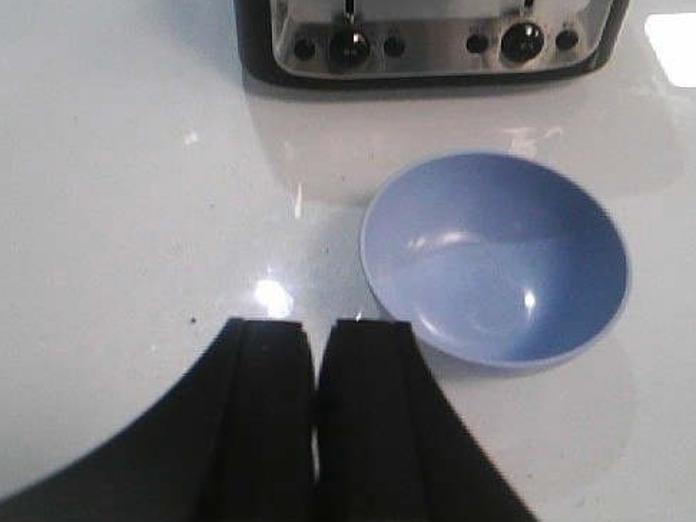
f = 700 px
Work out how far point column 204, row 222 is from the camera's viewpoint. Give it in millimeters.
436mm
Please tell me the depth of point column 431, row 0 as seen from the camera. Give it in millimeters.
444mm
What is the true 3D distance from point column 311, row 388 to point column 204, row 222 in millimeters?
349mm
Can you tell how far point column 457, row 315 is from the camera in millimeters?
398mm
